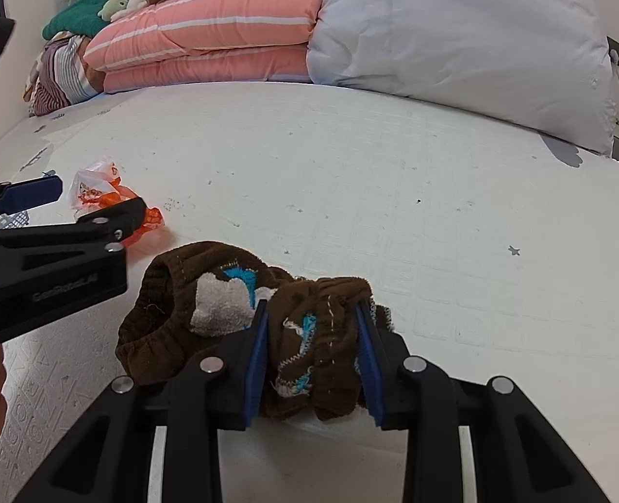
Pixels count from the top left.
- Give me the depth of the surface at (x=345, y=301). [centimetres] Digits only.
= 11.3
- Is the distance from the camera to the bunched brown sock near (x=308, y=340) smaller than the distance from the camera to the surface at (x=193, y=37)? (yes/no)
= yes
- How far would I have to move to get from the surface at (x=125, y=175) to the surface at (x=345, y=301) in a straight line in centimetres? Digits only.
= 28.0
- Work out how far the surface at (x=390, y=440) is from the camera's viewpoint. [centimetres] Digits only.
= 11.7
- Please report the distance between the lens and the surface at (x=341, y=59). [centimetres] Digits only.
= 34.9
- Judge whether the surface at (x=125, y=175) lies more than 40 cm away from the camera. (yes/no)
= no
- How far does the surface at (x=171, y=149) lie from the point of view of this shot in centimetres? Digits only.
= 29.3
- What's the distance between the bunched brown sock near (x=308, y=340) and the surface at (x=171, y=149) in centimetres? Digits only.
= 28.1
